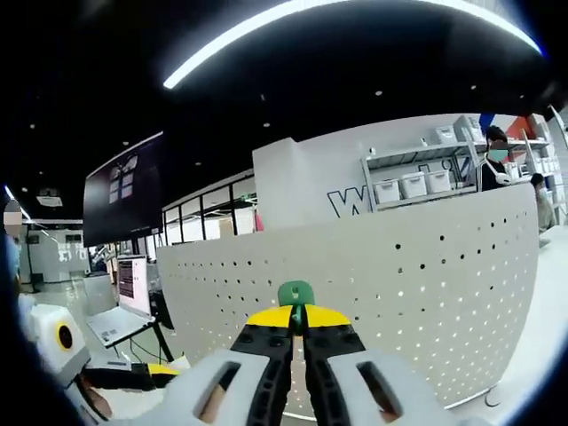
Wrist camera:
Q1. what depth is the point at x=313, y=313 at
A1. Its depth is about 9.7 cm.

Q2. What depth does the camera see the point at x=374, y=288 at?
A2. 17.8 cm, roughly.

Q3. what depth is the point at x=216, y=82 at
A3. I'd estimate 164.6 cm.

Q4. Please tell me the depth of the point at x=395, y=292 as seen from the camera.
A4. The camera is 16.9 cm from the point at x=395, y=292.

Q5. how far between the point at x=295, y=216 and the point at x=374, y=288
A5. The distance is about 256.0 cm.

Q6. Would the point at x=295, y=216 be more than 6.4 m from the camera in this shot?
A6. no

